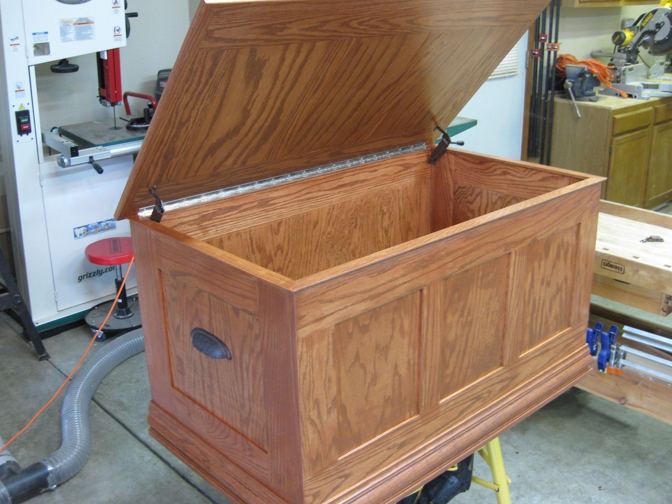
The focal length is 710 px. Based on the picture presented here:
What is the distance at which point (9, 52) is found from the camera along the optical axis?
10.1 ft

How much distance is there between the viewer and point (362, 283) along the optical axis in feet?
4.26

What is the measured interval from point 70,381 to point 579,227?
7.29ft

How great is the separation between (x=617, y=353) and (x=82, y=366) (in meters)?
2.20

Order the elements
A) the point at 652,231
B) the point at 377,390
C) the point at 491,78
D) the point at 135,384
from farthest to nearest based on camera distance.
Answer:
the point at 491,78 > the point at 135,384 > the point at 652,231 > the point at 377,390

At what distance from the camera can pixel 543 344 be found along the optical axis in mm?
1841

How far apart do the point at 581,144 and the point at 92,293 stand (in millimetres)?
3369

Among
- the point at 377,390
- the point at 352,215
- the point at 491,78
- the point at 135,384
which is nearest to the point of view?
the point at 377,390

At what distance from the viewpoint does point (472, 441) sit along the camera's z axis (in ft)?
5.44

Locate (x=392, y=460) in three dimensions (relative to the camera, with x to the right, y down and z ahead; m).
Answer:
(0.12, 0.44, 1.49)

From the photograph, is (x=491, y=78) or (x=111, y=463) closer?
(x=111, y=463)

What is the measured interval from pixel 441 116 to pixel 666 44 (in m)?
3.53

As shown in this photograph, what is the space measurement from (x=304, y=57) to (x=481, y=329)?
722 millimetres

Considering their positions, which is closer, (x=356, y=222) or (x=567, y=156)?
(x=356, y=222)

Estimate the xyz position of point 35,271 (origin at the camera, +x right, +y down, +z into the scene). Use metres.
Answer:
(-1.45, 0.09, 3.46)

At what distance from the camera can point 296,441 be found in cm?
128

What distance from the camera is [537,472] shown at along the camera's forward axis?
2621mm

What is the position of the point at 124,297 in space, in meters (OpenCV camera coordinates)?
(-1.06, 0.23, 3.60)

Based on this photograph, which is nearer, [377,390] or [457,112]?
[377,390]

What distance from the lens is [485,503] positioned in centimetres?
251

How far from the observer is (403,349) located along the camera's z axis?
145cm

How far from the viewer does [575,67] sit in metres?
4.87

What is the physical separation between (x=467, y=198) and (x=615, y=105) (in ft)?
9.98
